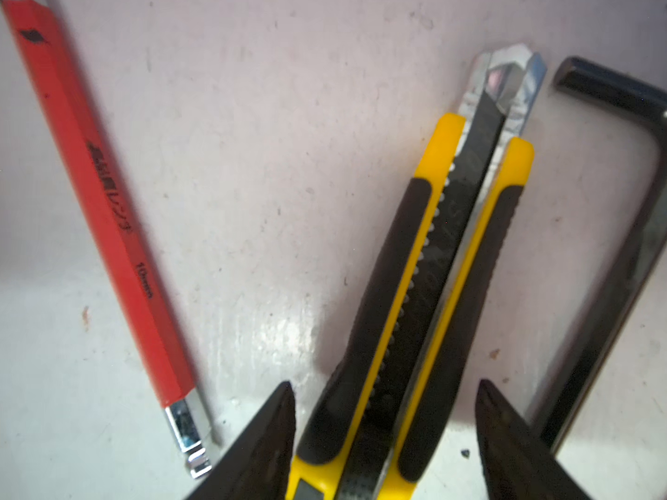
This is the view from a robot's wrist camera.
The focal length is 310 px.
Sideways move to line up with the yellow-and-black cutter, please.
Compared with the fingertips, the yellow-and-black cutter sits off to the side by 0.001 meters right.
